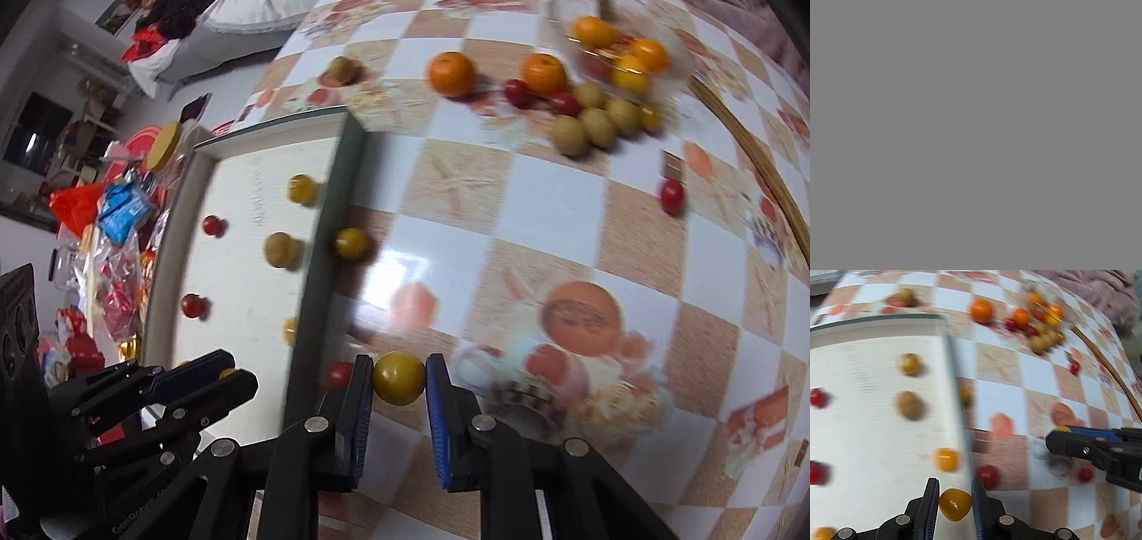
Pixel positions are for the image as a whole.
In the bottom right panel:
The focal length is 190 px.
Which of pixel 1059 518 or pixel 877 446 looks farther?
pixel 1059 518

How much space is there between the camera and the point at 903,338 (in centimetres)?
22.0

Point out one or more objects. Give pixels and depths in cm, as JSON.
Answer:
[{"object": "cream-white tray", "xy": [867, 421], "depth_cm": 16.5}]

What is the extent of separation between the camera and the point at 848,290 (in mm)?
237

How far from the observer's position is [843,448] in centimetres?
14.6

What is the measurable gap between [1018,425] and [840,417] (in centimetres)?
19.9

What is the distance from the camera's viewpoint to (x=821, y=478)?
0.408 feet

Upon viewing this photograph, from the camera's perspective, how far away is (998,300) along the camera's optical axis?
32.3 cm

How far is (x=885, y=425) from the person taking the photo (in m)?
0.170

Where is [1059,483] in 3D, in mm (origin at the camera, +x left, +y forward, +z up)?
(-110, 212, -95)

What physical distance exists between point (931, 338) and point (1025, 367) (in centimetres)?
13.7

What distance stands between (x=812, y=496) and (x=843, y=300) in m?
0.294

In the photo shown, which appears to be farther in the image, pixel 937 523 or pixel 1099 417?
pixel 1099 417

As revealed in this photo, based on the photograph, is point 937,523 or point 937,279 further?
point 937,279

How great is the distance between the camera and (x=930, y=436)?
0.182m

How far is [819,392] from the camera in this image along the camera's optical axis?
0.145 meters

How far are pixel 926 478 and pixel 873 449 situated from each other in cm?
5.8

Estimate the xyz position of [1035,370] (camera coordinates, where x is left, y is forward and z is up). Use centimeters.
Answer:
(-8.9, 27.1, 5.3)
